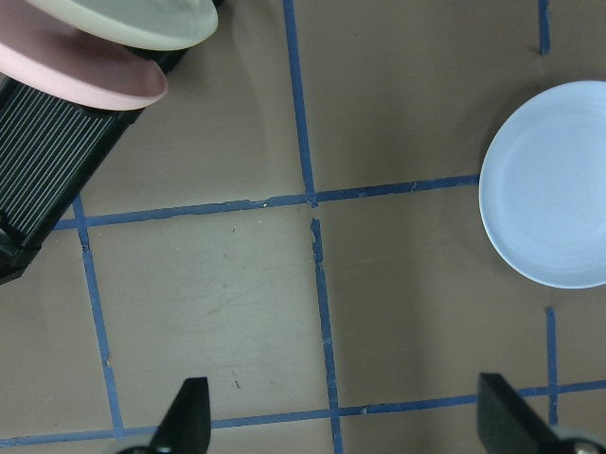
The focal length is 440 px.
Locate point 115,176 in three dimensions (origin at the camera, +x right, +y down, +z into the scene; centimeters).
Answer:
(-19.3, -5.3, 44.4)

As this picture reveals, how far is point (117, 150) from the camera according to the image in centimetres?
44.0

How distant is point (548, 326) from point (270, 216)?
319mm

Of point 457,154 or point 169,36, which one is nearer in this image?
point 169,36

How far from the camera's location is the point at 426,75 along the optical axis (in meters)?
0.431

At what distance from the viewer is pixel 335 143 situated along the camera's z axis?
440mm

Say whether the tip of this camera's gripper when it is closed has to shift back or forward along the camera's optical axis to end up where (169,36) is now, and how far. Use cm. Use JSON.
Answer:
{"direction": "forward", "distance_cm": 15.3}

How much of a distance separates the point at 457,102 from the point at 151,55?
0.294 metres

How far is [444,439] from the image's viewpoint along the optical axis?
487 mm

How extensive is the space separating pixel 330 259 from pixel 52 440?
37.1 centimetres

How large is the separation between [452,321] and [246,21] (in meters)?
0.369

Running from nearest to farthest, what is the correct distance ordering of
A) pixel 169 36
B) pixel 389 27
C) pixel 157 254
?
1. pixel 169 36
2. pixel 389 27
3. pixel 157 254

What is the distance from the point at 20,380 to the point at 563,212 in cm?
60.2

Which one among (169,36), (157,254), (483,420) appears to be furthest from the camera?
(157,254)

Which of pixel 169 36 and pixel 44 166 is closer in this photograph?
pixel 169 36

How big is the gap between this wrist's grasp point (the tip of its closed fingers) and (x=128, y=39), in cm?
26.5

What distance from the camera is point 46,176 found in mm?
429

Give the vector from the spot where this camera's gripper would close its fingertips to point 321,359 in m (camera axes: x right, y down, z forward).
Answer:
(0.005, 0.084, 0.314)

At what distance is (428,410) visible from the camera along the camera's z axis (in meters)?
0.483

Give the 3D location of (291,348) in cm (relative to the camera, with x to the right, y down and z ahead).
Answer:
(-1.5, 12.9, 47.2)

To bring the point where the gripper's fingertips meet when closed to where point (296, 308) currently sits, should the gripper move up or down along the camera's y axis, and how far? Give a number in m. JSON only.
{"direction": "down", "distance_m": 0.028}

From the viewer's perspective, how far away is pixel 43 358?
1.553ft

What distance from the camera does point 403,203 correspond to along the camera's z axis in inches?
17.69

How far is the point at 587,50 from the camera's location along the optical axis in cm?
42.6

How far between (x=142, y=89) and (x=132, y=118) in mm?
92

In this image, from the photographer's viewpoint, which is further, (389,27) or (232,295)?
(232,295)

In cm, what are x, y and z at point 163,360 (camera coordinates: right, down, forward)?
(-15.3, 14.3, 47.4)
